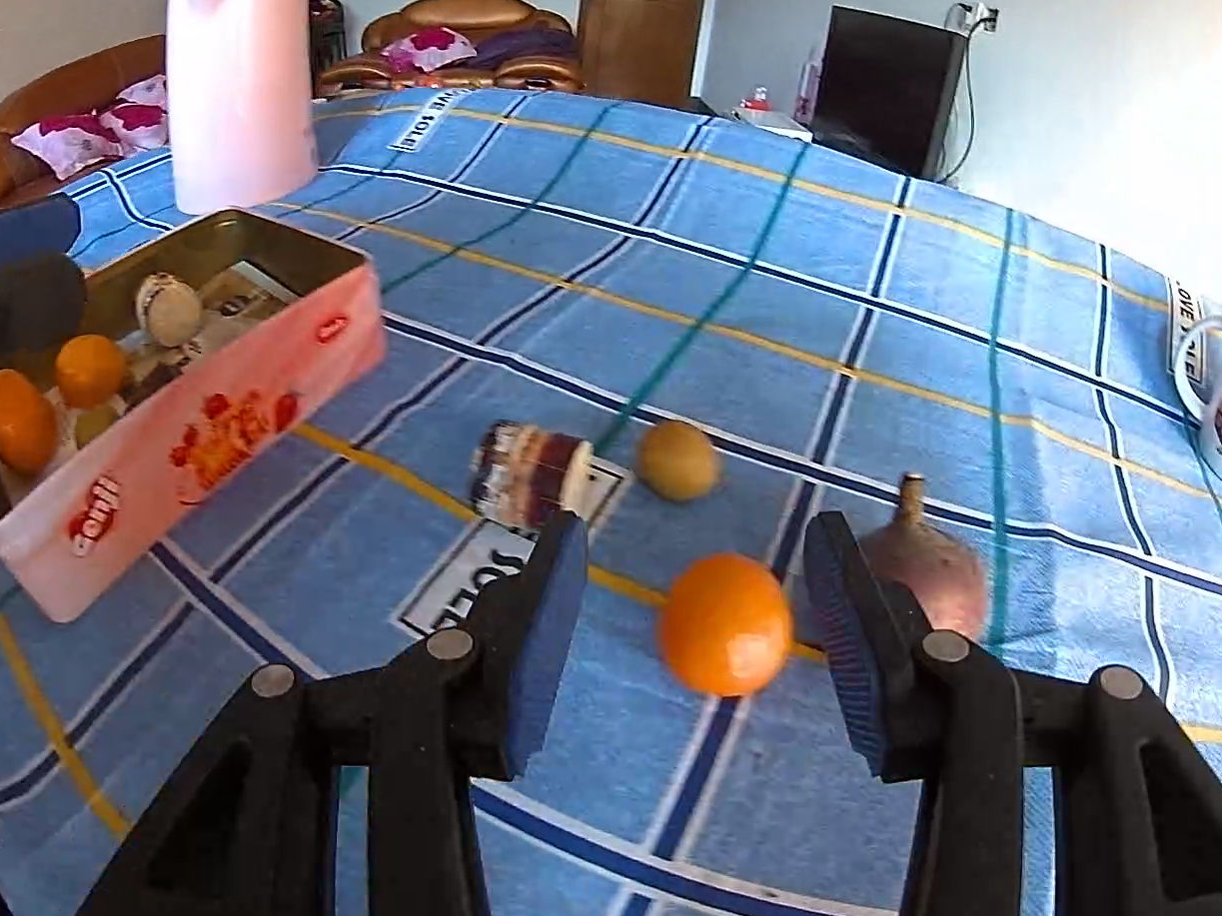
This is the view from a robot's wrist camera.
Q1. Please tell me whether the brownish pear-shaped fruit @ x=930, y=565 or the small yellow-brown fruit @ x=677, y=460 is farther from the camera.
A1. Probably the small yellow-brown fruit.

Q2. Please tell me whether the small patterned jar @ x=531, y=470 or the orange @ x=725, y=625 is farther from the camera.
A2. Probably the small patterned jar.

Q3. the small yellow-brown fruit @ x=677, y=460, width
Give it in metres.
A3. Around 0.030 metres across.

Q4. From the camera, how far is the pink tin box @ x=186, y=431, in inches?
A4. It's about 6.1 inches away.

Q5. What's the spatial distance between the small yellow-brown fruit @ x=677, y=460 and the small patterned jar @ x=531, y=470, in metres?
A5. roughly 0.052 metres

